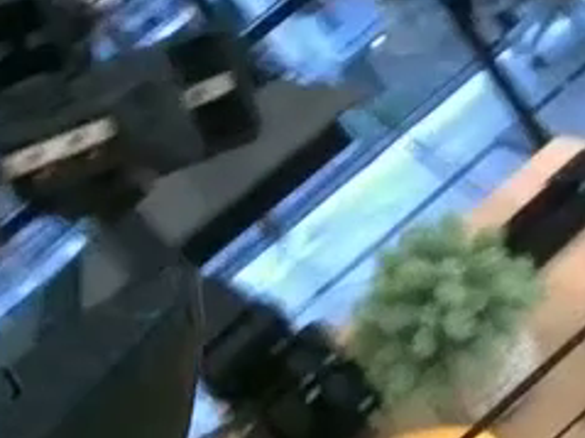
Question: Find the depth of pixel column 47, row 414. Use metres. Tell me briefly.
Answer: Approximately 0.068 m.

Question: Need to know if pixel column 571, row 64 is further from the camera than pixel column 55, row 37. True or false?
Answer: true

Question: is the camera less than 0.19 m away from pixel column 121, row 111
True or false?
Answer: false

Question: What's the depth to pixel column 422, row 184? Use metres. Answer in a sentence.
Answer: The camera is 3.333 m from pixel column 422, row 184.

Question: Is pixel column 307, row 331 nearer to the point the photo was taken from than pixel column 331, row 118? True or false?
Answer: true

